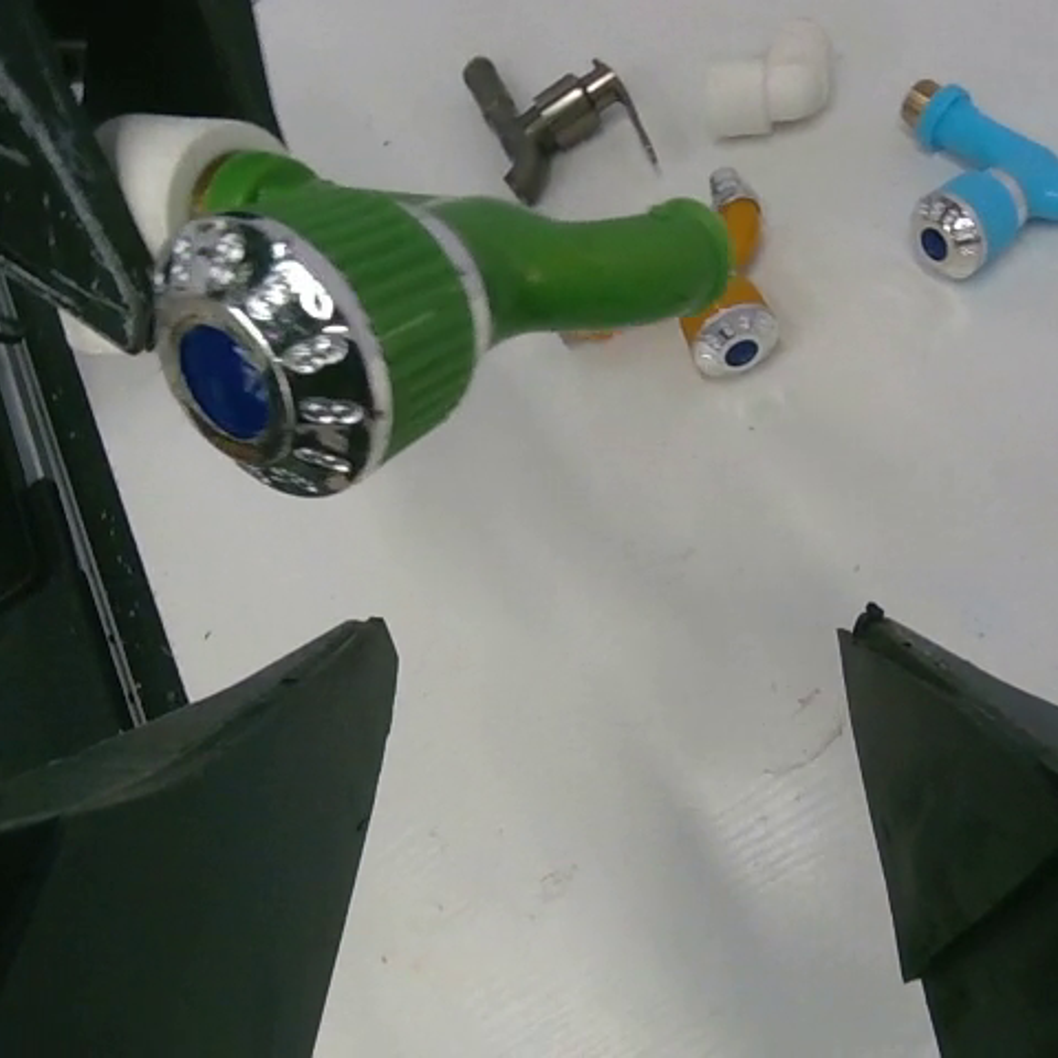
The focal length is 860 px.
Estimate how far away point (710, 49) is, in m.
0.46
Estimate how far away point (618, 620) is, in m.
0.36
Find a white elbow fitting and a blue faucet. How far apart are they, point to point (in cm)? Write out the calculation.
White elbow fitting: at (750, 93), depth ≈ 40.4 cm
Blue faucet: at (966, 221), depth ≈ 34.6 cm
Gap in the image plane ≈ 11.4 cm
Depth gap = 40.4 - 34.6 = 5.8 cm
Total distance = √(gap in the image plane² + depth gap²) = √(11.4² + 5.8²) = 12.8 cm
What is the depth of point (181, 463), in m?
0.44
